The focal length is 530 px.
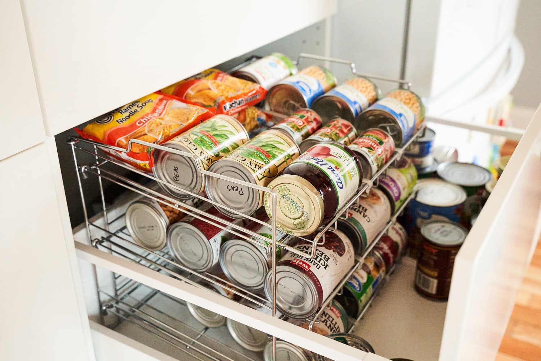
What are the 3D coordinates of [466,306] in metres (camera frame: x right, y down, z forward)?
(0.22, 0.14, 0.60)

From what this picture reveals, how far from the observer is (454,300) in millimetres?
600

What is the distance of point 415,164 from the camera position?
1329mm

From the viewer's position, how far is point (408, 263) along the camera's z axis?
1.23 m

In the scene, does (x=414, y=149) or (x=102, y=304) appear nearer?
(x=102, y=304)

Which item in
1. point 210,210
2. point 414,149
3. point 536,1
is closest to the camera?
point 210,210

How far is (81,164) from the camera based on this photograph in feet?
3.51

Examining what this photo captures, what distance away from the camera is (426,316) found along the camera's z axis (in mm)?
1081

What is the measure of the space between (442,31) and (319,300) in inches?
33.2

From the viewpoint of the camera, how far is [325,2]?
134 centimetres

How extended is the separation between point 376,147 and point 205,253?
37 centimetres

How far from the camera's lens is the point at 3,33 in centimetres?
65

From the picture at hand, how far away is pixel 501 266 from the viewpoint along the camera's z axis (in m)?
0.83

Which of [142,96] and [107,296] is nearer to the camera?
[142,96]

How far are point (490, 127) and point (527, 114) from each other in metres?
1.81

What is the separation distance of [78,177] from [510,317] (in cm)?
109

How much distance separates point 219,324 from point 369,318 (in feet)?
0.99

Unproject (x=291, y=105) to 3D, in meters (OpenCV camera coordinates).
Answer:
(0.05, -0.16, 1.17)

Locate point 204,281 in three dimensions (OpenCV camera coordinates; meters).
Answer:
(-0.13, 0.20, 1.05)

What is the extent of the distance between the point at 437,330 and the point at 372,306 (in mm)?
135

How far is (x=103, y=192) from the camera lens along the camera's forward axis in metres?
1.15

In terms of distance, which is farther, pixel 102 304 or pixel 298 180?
pixel 102 304

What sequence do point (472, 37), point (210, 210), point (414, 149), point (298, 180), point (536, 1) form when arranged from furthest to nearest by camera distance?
point (536, 1), point (472, 37), point (414, 149), point (210, 210), point (298, 180)
